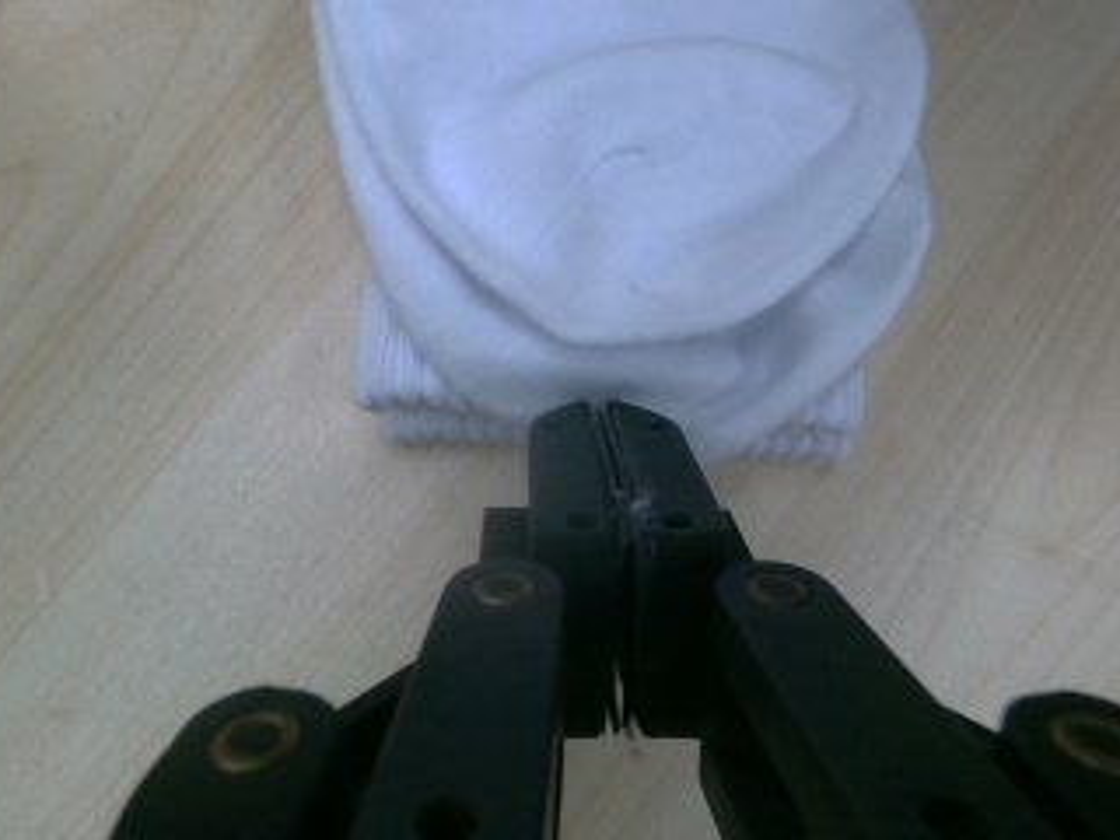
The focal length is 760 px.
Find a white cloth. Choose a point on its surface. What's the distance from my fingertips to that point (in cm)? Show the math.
Where the fingertips would meet: pixel (590, 470), depth ~ 11.4 cm
White cloth: pixel (635, 180), depth ~ 9.6 cm
Ahead = object depth - fingertip depth = 9.6 - 11.4 = -1.8 cm
Right of the fingertips ~ 0.4 cm
Down from the fingertips ~ -3.8 cm
Total distance = sqrt(ahead**2 + right**2 + down**2) = sqrt((-1.8)**2 + 0.4**2 + (-3.8)**2) = 4.2 cm
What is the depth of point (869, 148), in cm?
9.6
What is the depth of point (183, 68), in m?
0.123
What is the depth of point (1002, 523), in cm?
12.5
